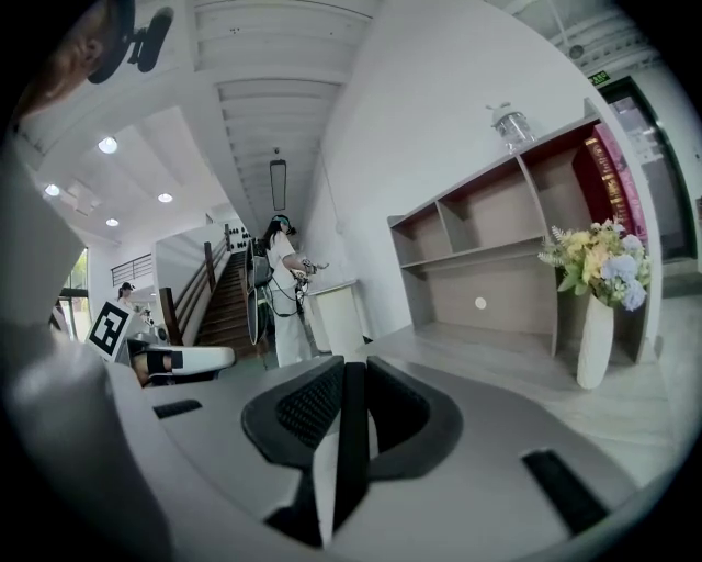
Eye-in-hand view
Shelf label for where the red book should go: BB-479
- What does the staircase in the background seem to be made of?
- The staircase seems to be made of dark wood.
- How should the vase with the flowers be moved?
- Gently, keeping it upright
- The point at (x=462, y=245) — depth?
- About 56cm
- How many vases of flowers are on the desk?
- There is one vase of flowers on the desk.
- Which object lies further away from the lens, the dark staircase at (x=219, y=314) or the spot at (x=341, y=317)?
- The dark staircase
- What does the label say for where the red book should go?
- BB-479
